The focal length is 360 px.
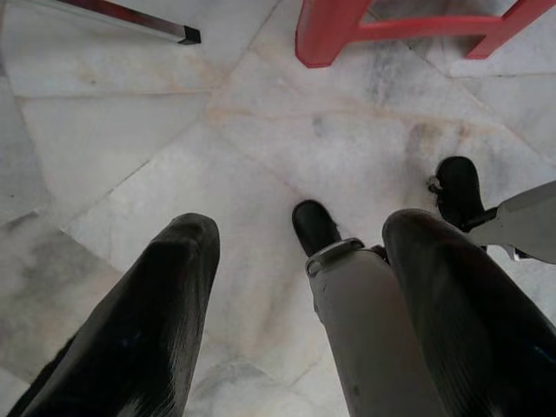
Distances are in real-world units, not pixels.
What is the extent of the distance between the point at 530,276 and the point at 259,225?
529 millimetres

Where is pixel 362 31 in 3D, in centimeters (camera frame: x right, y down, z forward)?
(11.3, -25.0, 49.1)

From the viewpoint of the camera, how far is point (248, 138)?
0.632m

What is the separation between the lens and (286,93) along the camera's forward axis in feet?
2.043

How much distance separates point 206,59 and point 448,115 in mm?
443

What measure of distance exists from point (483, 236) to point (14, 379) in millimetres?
898

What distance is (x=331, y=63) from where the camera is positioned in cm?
60.6

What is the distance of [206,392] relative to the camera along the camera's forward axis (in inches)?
27.41

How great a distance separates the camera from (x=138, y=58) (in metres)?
0.611

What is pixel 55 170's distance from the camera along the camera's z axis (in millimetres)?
637

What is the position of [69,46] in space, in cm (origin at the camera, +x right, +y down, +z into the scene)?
(-37.0, -28.5, 60.8)

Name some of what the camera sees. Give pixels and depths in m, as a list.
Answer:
- marble floor (130, 139): 0.630 m

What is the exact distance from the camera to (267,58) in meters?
0.614

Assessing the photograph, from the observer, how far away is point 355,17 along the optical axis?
443 millimetres

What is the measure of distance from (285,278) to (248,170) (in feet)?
0.698
